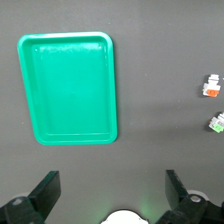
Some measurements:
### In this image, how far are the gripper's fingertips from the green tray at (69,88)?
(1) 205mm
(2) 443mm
2

